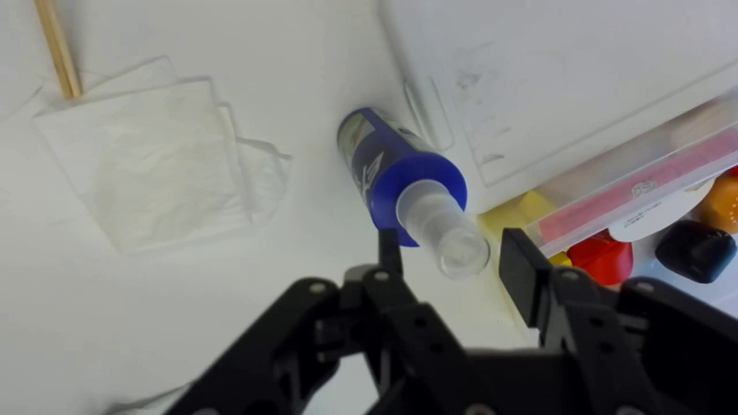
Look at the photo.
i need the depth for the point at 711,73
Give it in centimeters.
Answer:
37.0cm
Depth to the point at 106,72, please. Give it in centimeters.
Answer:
28.6cm
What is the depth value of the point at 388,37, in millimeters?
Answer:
311mm
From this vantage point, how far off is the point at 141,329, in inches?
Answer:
14.3in
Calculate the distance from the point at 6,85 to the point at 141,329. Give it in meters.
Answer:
0.209m
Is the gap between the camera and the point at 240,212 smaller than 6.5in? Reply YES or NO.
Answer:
NO
